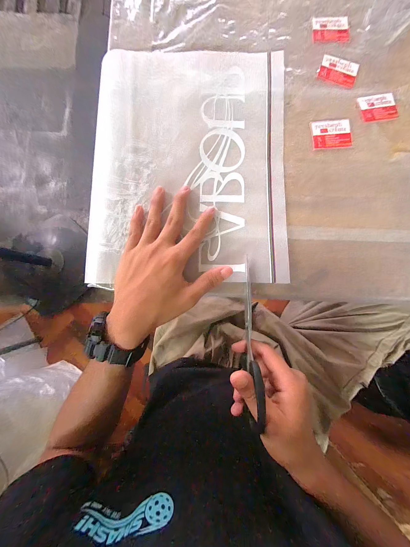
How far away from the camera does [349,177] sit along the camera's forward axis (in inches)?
10.44

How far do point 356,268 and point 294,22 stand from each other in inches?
14.21

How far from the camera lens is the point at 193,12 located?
10.78 inches

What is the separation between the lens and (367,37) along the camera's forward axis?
278mm

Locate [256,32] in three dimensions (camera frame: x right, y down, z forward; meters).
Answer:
(0.073, -0.339, 0.277)

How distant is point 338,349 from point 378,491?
0.431 meters

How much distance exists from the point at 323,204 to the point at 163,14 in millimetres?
342

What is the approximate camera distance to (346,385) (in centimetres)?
33.7

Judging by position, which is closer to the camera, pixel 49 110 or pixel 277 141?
pixel 277 141

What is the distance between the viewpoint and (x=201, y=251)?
0.251 metres

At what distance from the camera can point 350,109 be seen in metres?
0.269

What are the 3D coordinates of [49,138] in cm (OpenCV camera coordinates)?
(-83.8, -72.9, 106.2)

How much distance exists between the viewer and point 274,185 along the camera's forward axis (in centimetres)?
25.9

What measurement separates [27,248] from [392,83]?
142.3 cm

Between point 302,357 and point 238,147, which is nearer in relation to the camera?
point 238,147

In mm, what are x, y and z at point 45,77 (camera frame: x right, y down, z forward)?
(-925, -1136, 1142)

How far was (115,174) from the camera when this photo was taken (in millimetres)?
257

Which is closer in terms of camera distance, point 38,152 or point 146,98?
point 146,98

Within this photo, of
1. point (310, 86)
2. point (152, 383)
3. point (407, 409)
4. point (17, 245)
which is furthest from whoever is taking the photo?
point (17, 245)

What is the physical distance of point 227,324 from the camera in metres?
0.450

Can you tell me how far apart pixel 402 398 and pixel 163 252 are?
0.823m

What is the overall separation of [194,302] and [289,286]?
120mm

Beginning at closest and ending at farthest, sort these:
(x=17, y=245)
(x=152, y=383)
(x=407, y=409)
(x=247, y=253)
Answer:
(x=247, y=253)
(x=152, y=383)
(x=407, y=409)
(x=17, y=245)
